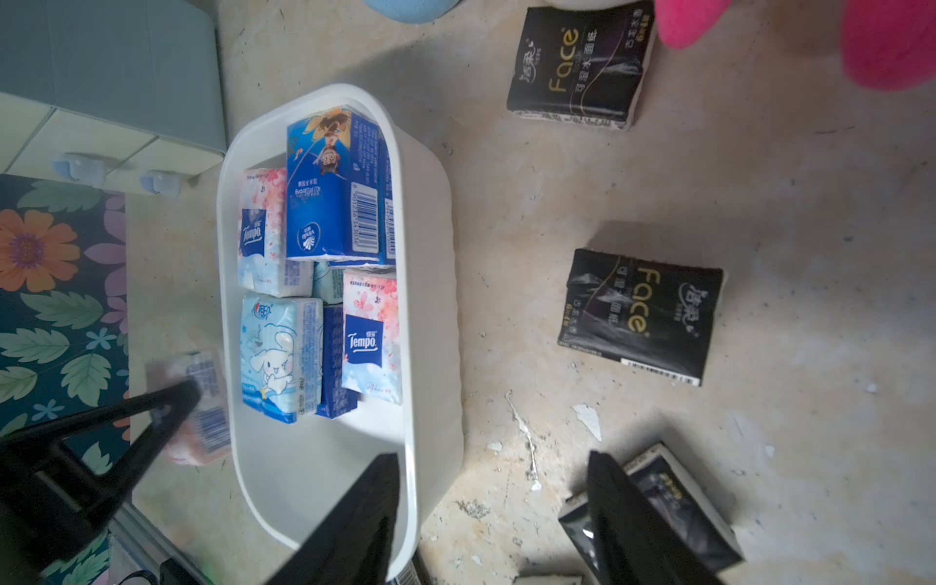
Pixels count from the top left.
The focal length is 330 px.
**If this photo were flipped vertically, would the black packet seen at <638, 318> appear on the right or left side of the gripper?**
right

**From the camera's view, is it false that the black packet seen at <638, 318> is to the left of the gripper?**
yes

